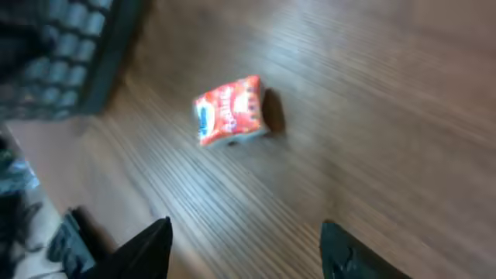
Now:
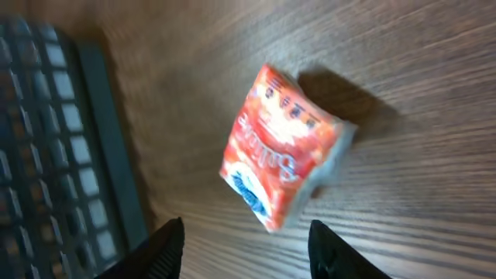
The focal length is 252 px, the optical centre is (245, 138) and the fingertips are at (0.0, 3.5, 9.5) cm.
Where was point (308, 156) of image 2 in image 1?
[241, 127]
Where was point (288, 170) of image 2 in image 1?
[230, 126]
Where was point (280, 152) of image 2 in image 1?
[233, 117]
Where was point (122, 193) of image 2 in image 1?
[112, 51]
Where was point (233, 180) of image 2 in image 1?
[201, 109]
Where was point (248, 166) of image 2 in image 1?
[214, 110]
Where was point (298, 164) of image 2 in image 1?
[235, 127]
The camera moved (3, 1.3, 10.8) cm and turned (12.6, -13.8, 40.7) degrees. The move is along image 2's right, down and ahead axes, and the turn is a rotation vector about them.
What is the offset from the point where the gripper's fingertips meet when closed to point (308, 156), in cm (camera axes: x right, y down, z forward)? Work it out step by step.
In image 1: (241, 127)
Lens distortion: small
With the camera's turn undone = (241, 127) rotated by (-12.6, 13.8, -40.7) degrees = (311, 163)
Shift in y = 163 - 156 = 7 px, too small to triangulate
Depth ≈ 10.5 cm
Right of the camera = (x - centre x) * depth / focal length = (308 - 245) * 10.5 / 252 = 2.6 cm
Down from the camera = (y - centre y) * depth / focal length = (156 - 138) * 10.5 / 252 = 0.8 cm
From the fingertips = (right, down, depth) - fingertips = (2.6, 0.8, 10.5) - (0.0, 3.5, 9.5) = (2.6, -2.7, 1.0) cm
Is that point where the fingertips would close? no
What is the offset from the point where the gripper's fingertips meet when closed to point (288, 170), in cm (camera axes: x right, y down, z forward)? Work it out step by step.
In image 1: (230, 126)
Lens distortion: small, but the parallax is too slight for a reliable depth
Depth ≈ 11.1 cm
Right of the camera = (x - centre x) * depth / focal length = (288 - 245) * 11.1 / 252 = 1.9 cm
Down from the camera = (y - centre y) * depth / focal length = (170 - 138) * 11.1 / 252 = 1.4 cm
From the fingertips = (right, down, depth) - fingertips = (1.9, 1.4, 11.1) - (0.0, 3.5, 9.5) = (1.9, -2.1, 1.6) cm
Is that point where the fingertips would close? no
